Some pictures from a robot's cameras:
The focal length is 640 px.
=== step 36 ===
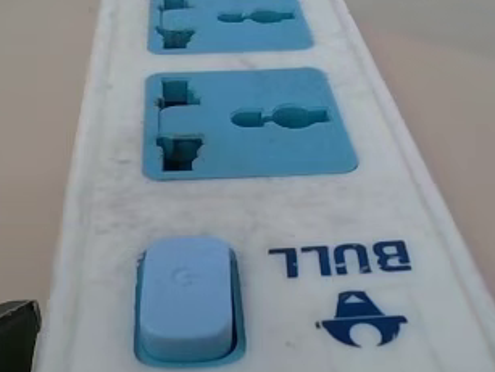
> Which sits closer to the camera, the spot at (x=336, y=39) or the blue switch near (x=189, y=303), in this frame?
The blue switch near (x=189, y=303).
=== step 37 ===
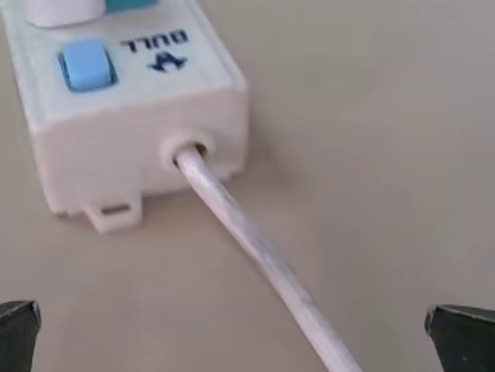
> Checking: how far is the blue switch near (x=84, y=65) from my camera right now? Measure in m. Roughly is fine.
About 0.17 m.
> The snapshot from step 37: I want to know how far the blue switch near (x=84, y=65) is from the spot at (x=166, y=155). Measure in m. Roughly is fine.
About 0.03 m.
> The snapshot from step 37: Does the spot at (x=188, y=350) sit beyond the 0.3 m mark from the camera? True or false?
False.
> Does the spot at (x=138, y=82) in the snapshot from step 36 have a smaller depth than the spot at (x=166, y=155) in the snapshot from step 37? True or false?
True.
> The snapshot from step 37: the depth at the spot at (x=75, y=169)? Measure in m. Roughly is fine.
About 0.17 m.
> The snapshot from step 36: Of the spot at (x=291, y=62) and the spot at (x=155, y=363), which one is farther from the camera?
The spot at (x=291, y=62).
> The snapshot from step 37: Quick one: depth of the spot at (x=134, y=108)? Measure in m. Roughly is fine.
About 0.17 m.
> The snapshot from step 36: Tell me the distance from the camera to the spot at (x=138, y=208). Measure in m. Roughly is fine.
About 0.09 m.
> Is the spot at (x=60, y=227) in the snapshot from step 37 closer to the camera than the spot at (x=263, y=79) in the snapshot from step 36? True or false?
False.
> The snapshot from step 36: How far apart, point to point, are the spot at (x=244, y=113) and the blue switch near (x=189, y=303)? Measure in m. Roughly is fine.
About 0.04 m.
